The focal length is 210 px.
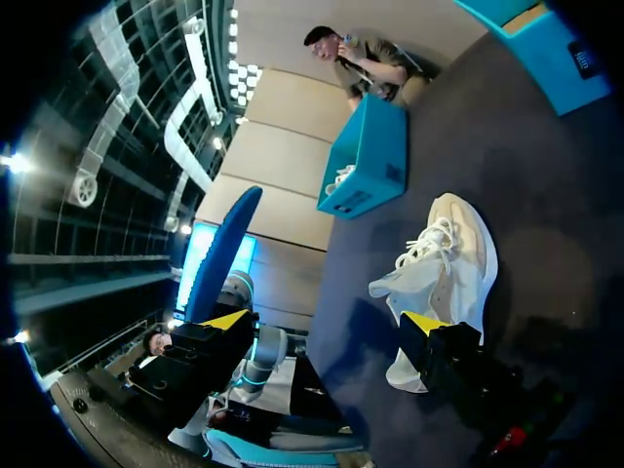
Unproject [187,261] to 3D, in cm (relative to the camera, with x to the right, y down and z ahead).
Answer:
(-129.4, 20.6, 160.8)

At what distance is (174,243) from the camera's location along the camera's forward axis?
15.941 feet

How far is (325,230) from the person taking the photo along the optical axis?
7.343 ft

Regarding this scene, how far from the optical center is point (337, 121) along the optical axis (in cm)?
241.3

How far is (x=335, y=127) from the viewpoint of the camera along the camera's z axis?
2.435 m

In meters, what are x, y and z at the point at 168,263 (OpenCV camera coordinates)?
(-4.694, 0.713, 4.784)

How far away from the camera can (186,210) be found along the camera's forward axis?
16.533 feet

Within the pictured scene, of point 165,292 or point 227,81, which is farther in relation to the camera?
point 165,292

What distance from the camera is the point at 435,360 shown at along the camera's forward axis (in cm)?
6.3

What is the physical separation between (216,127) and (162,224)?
3.280m

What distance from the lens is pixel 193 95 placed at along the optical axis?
10.827 ft

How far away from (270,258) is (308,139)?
1.565 meters

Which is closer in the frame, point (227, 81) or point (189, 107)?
point (189, 107)

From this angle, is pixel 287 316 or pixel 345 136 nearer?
pixel 345 136

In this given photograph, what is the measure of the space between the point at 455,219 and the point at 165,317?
23.045ft

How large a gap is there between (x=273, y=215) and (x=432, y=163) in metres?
1.888

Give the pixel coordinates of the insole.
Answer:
(220, 254)

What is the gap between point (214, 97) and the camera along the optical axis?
13.617 feet
